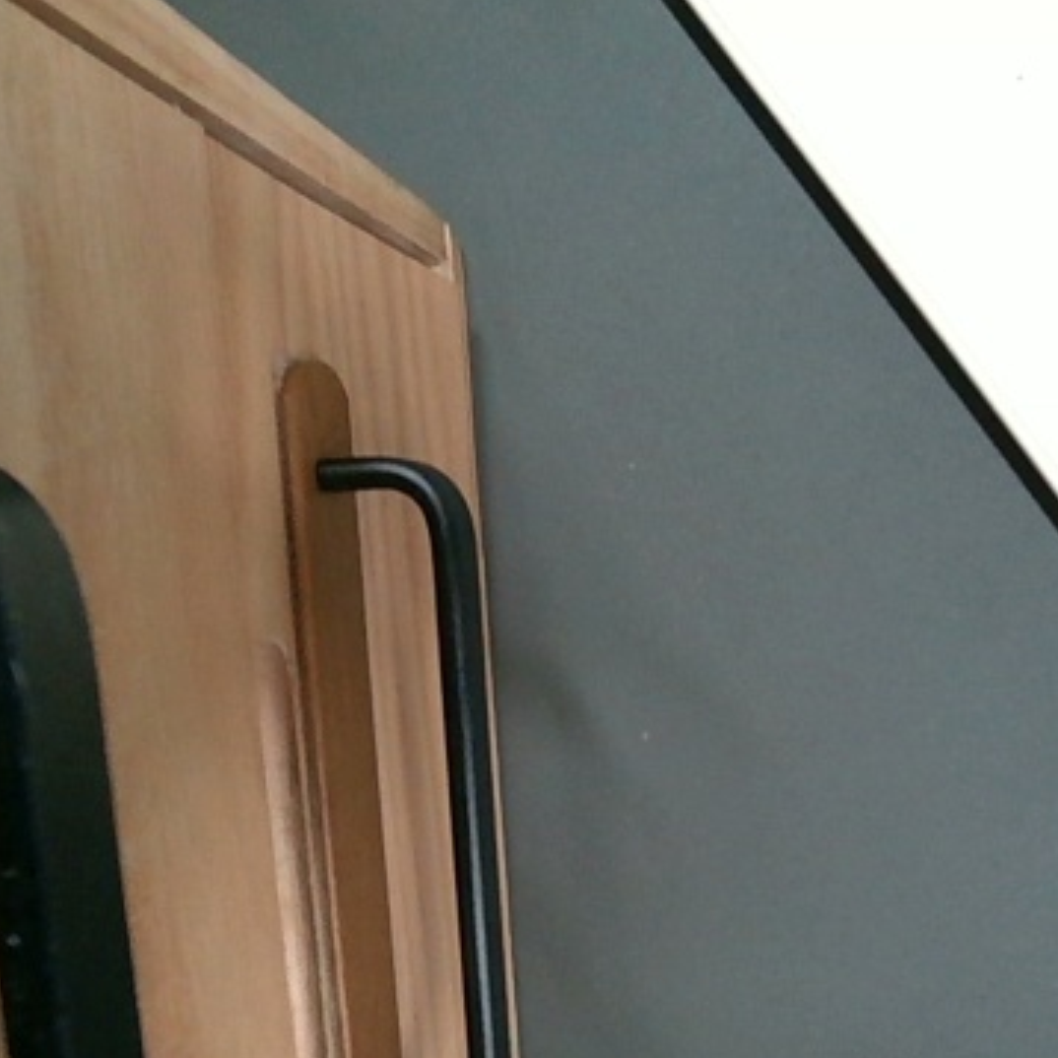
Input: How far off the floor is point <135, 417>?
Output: 19.4 centimeters.
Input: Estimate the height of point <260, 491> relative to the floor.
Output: 15.4 centimeters.
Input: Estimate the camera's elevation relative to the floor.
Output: 36.7 centimeters.
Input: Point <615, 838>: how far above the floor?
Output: 0.0 centimeters.
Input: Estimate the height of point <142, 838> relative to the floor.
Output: 20.9 centimeters.
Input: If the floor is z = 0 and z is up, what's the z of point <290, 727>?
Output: 15.3 centimeters.
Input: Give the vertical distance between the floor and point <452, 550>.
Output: 13.7 centimeters.
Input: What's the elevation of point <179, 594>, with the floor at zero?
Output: 18.8 centimeters.
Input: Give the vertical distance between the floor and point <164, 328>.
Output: 18.3 centimeters.
